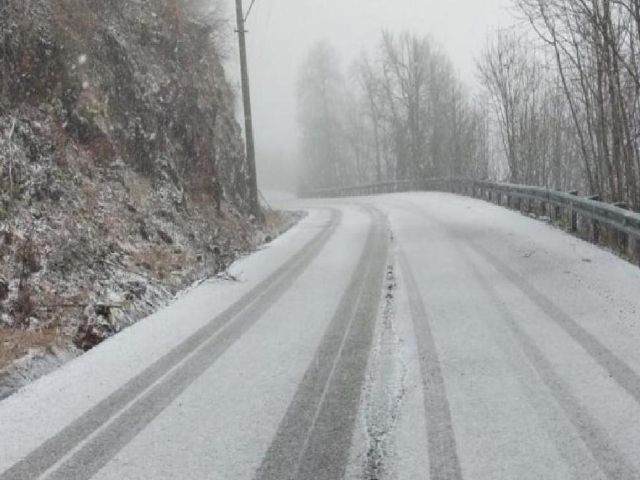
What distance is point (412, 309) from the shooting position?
7.27m

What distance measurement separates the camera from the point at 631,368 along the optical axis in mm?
4834

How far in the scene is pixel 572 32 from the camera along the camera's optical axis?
15890 millimetres

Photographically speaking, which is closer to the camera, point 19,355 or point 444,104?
point 19,355

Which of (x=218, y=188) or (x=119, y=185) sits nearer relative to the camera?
(x=119, y=185)

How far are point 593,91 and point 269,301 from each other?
45.4 ft

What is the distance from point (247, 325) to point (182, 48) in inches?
480

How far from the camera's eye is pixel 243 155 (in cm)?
2012

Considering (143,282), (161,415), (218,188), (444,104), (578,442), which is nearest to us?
(578,442)

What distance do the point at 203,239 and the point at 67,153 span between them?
12.0ft

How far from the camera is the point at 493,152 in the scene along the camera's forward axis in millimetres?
64298

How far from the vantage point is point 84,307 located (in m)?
7.69

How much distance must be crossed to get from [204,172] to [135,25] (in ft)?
13.4

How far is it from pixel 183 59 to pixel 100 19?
12.1ft

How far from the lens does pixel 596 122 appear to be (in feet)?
69.5

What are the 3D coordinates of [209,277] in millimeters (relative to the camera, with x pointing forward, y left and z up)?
(10732, 2036, -694)

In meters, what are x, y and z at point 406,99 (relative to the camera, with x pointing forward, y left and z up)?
(48.82, -7.49, 12.14)

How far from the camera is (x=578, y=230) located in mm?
13329

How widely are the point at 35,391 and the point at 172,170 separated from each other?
28.9 ft

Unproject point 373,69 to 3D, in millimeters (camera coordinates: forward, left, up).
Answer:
(54430, -5186, 16412)

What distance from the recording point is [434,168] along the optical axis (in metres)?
48.4

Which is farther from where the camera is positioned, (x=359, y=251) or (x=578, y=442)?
(x=359, y=251)

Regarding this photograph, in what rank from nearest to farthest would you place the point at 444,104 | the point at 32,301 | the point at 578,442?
the point at 578,442 → the point at 32,301 → the point at 444,104
